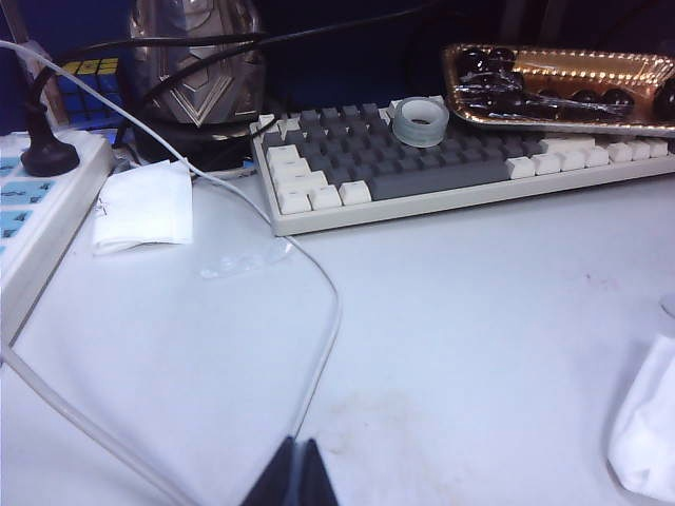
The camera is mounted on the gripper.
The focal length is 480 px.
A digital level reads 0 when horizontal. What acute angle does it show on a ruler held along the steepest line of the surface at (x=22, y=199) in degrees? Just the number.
4
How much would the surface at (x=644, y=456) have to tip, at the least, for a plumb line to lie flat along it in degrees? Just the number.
90
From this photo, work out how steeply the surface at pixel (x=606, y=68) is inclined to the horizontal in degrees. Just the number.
64
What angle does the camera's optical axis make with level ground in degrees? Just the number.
37
